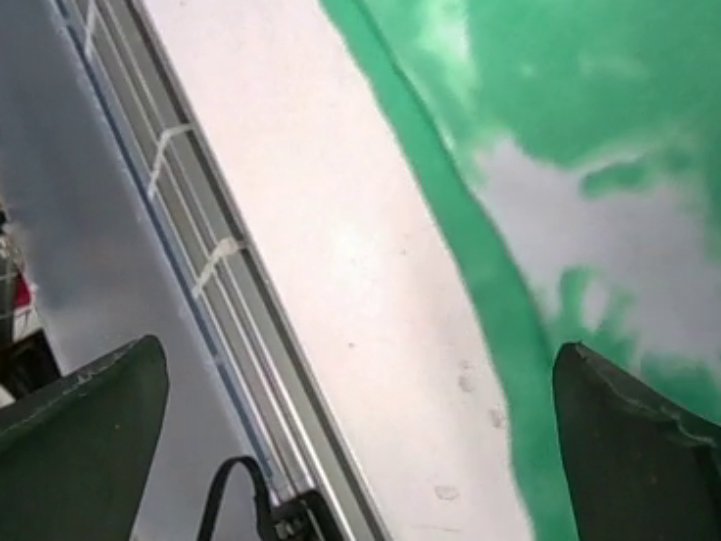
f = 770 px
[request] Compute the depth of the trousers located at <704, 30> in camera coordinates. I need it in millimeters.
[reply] 114 millimeters
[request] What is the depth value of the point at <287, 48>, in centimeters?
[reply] 28.3 centimeters
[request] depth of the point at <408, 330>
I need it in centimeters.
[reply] 27.0 centimeters
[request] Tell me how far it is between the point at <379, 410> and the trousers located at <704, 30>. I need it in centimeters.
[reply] 21.6 centimeters
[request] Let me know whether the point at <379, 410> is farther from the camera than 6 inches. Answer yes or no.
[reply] yes
